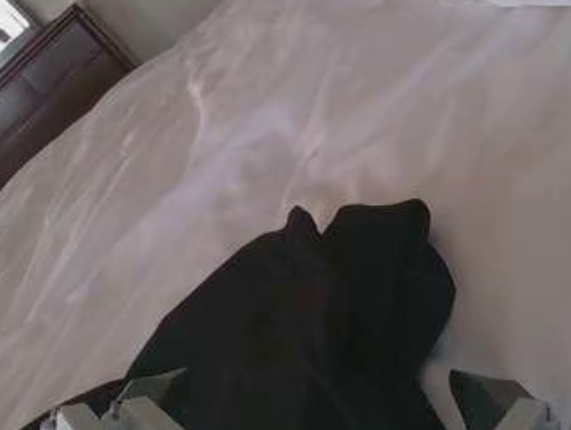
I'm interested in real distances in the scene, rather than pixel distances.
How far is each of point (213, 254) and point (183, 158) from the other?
25.9 centimetres

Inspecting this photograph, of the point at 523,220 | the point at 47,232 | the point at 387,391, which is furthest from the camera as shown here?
the point at 47,232

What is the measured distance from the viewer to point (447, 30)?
1.467 feet

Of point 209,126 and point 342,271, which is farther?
point 209,126

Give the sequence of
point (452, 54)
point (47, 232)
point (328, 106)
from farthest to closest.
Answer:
point (47, 232), point (328, 106), point (452, 54)

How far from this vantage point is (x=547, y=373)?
21.7cm

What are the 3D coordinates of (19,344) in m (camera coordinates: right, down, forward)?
(-0.240, 0.117, 0.607)

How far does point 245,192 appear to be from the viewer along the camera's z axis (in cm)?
49.8

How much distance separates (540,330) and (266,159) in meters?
0.313

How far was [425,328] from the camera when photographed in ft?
0.858

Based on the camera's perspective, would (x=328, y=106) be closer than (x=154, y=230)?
Yes

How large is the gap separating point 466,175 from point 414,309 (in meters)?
0.086

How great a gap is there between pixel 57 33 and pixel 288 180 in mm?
2847

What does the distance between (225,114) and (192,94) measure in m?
0.269

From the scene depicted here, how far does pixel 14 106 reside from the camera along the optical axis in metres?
3.074

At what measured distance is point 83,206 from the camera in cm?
82.4

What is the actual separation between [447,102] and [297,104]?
0.176 m

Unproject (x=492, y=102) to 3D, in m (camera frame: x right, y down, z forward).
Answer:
(0.106, -0.057, 0.347)

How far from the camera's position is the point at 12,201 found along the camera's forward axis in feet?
4.345

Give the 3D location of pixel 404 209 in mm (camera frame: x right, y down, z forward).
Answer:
(53, -2, 304)

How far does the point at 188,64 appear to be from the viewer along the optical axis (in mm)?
1212

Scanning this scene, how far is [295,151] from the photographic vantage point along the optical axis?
1.609 feet

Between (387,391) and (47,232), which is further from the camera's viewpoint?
(47,232)
